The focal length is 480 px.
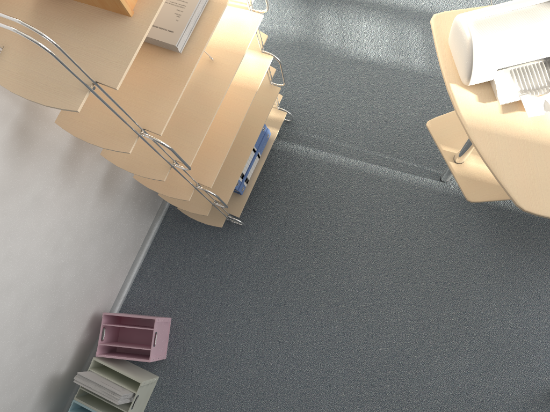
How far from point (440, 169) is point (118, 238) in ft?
4.90

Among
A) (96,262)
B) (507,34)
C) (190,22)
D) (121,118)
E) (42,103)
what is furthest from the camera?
(96,262)

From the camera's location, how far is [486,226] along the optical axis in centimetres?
214

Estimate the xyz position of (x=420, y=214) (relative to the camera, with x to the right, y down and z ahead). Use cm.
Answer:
(67, 4, 219)

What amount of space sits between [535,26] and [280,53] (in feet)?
4.37

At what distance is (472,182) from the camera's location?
192 cm

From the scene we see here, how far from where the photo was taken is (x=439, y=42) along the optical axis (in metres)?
1.59

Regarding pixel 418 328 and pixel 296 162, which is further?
pixel 296 162

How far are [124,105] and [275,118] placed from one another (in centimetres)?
110

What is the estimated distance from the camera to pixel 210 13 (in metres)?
1.27

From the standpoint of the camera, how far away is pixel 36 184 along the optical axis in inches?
57.6

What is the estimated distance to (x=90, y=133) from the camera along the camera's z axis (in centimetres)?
123

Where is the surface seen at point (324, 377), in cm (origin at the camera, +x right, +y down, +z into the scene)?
(21, 75, 208)

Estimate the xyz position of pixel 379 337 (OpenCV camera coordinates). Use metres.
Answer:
(0.46, 0.58, 2.09)

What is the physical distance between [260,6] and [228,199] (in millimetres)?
1228

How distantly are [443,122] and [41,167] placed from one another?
5.04ft

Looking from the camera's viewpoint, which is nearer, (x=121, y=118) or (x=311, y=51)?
(x=121, y=118)

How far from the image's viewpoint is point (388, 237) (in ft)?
7.18

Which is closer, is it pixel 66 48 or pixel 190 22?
pixel 66 48

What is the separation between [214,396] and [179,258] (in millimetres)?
650

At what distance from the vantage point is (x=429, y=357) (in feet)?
6.71

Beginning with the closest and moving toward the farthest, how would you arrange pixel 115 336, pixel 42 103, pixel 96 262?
pixel 42 103, pixel 96 262, pixel 115 336

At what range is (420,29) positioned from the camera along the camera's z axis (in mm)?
2412
